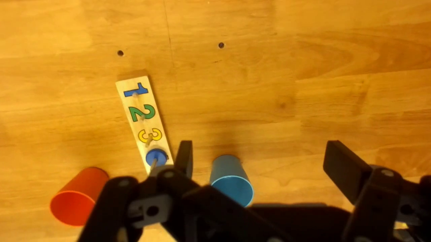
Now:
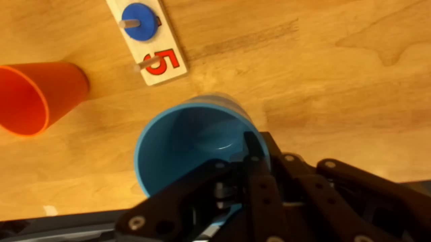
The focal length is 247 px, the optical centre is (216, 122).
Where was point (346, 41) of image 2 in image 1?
[265, 175]
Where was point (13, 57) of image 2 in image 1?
[52, 160]
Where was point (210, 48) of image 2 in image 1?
[194, 169]
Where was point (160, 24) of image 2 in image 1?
[168, 158]
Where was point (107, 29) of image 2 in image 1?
[130, 153]
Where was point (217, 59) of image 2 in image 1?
[197, 175]
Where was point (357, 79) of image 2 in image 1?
[269, 191]
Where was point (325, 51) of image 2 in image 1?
[255, 178]
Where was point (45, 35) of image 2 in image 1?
[84, 151]
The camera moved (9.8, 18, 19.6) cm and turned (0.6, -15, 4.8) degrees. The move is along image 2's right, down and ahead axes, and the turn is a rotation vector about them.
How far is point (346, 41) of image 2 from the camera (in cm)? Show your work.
Match in image 1: (265, 175)
Lens distortion: small
With the camera's turn undone = (265, 175) rotated by (-0.6, 15, -4.8) degrees = (343, 175)
Shift in y = 175 - 41 = 134 px
Pixels from centre = 175 - 122 = 53 px
Depth = (focal length * move down - pixels from centre * move ahead) / shift = (247 * 18 - 53 * 19.6) / 134 = (4446 - 1038.8) / 134 = 3407.2 / 134 = 25.4 cm
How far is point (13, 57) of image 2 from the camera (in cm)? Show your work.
Match in image 1: (52, 160)
Lens distortion: small
With the camera's turn undone = (52, 160) rotated by (-0.6, 15, -4.8) degrees = (136, 167)
Shift in x = 136 - 13 = 123 px
Pixels from centre = 136 - 216 = -80 px
Depth = (focal length * move right - pixels from centre * move ahead) / shift = (247 * 9.8 - (-80) * 19.6) / 123 = (2420.6 - (-1568)) / 123 = 3988.6 / 123 = 32.4 cm
